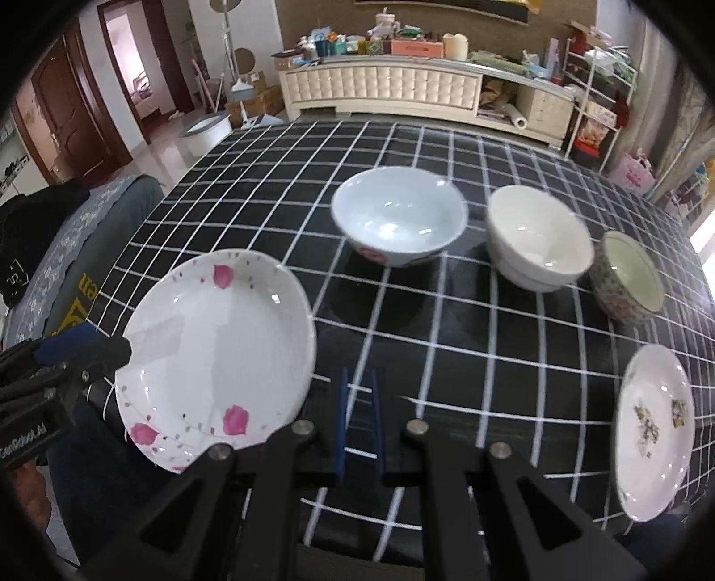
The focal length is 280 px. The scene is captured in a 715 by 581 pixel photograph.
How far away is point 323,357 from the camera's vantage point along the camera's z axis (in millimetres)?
211

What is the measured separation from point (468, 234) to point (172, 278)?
0.29 metres

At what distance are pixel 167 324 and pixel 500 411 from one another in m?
0.28

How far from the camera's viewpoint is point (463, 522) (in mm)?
40

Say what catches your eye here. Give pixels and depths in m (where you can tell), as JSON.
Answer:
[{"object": "small floral plate", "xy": [655, 431]}, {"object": "plain white bowl", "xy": [539, 237], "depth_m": 0.235}, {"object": "patterned bowl", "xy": [630, 275]}]

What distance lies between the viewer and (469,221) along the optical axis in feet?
0.91

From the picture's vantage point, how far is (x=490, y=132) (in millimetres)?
1239

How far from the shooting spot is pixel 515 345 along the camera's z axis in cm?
20.2

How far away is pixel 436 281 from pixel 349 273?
0.08m

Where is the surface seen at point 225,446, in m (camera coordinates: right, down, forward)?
(-0.039, 0.042, 0.065)

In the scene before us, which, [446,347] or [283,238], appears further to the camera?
[283,238]

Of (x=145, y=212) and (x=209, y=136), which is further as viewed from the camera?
(x=209, y=136)

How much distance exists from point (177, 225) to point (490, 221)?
39.1cm

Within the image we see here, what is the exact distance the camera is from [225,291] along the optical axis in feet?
0.73

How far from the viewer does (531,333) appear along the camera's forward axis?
20.6cm

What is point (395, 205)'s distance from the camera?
0.828ft

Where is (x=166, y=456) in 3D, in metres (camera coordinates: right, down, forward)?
(-0.134, 0.107, 0.133)

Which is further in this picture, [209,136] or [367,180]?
[209,136]
